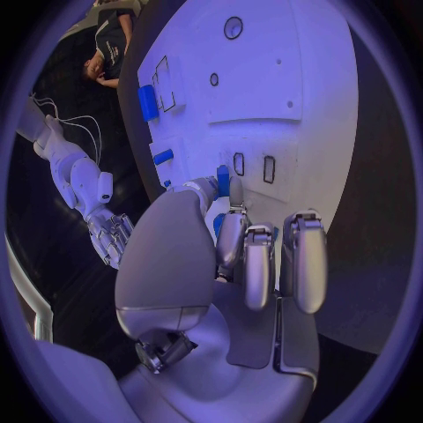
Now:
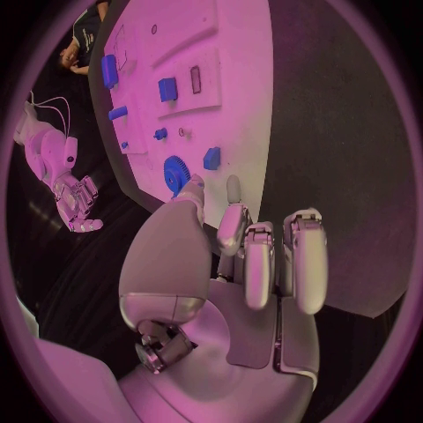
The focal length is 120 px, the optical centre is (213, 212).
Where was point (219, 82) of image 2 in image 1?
[293, 180]
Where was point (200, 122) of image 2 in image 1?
[264, 203]
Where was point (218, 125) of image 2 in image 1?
[281, 213]
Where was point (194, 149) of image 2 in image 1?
[252, 220]
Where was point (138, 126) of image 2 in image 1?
[186, 174]
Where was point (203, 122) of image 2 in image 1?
[267, 204]
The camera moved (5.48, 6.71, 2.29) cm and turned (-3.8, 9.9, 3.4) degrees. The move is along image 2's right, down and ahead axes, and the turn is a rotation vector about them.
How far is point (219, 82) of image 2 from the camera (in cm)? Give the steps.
Match in image 1: (293, 180)
Lens distortion: too large to triangulate
Depth ≈ 9.3 cm
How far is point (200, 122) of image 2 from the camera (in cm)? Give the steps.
Match in image 1: (264, 203)
Lens distortion: too large to triangulate
Depth ≈ 13.2 cm
